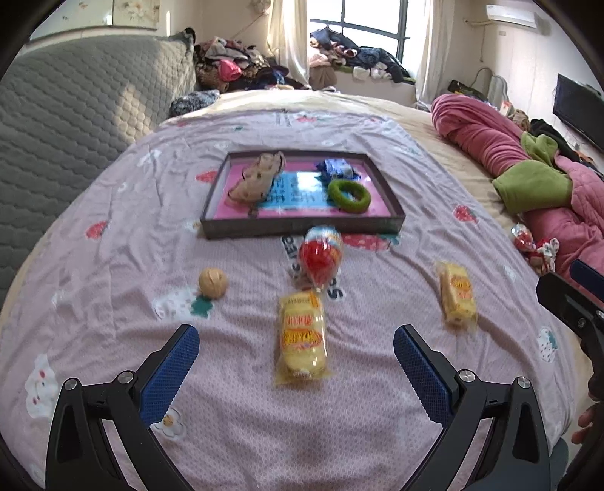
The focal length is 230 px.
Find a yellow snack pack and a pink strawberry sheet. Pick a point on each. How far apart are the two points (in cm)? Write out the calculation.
Yellow snack pack: at (302, 360), depth ≈ 18.1 cm
Pink strawberry sheet: at (110, 287), depth ≈ 24.0 cm
Difference across the image ≈ 26.5 cm
Depth difference = 24.0 − 18.1 = 5.9 cm
Distance = √(difference across the image² + depth difference²) = √(26.5² + 5.9²) = 27.1 cm
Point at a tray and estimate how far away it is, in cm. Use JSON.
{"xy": [296, 205], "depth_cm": 37.3}
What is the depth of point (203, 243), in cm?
31.5
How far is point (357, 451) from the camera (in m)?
0.141
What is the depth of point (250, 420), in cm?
15.9
